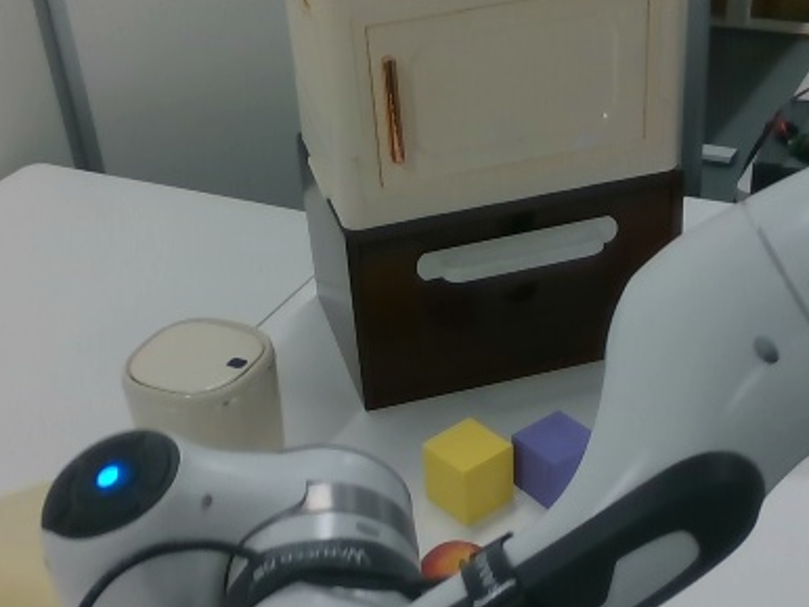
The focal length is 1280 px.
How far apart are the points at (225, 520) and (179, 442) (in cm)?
4.3
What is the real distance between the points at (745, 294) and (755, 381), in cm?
3.6
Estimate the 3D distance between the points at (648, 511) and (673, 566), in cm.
3.3
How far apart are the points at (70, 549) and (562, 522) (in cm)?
22.3
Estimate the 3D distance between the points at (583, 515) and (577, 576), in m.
0.02
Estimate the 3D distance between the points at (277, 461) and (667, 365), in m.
0.20
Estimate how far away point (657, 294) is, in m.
0.55
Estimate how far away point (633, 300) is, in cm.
55.7
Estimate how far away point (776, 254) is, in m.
0.52
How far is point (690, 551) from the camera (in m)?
0.52
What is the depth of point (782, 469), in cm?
53.9
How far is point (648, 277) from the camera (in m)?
0.56
